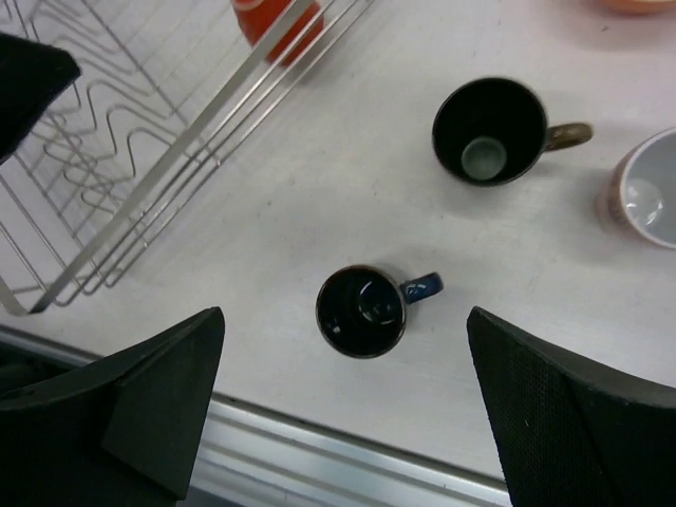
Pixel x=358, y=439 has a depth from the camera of 36 centimetres.
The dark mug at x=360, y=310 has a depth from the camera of 34 centimetres.
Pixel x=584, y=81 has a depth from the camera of 31 centimetres.
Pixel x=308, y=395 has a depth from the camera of 37 centimetres.
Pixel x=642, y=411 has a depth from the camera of 6 centimetres.
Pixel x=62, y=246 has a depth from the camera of 45 centimetres.
